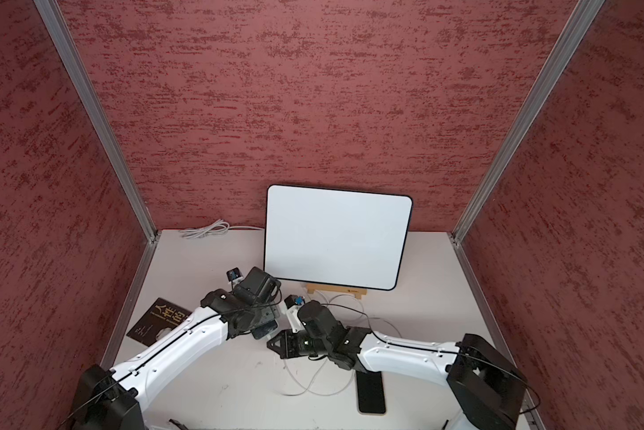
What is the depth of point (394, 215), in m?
0.920
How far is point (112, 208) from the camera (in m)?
1.014
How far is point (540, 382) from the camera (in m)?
0.859
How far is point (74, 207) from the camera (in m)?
0.833
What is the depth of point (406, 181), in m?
1.101
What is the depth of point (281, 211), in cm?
95.1
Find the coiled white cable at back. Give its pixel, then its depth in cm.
(189, 233), 119.3 cm
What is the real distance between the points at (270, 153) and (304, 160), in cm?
10.9
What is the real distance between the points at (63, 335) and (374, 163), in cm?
99.6
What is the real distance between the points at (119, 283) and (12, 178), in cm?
47.5
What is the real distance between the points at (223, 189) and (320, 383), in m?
0.705
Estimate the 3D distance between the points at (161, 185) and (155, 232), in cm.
22.7
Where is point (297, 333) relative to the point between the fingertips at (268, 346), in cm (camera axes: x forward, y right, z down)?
-6.9, 7.2, -4.8
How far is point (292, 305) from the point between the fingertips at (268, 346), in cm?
13.7
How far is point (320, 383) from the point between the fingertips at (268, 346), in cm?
18.7
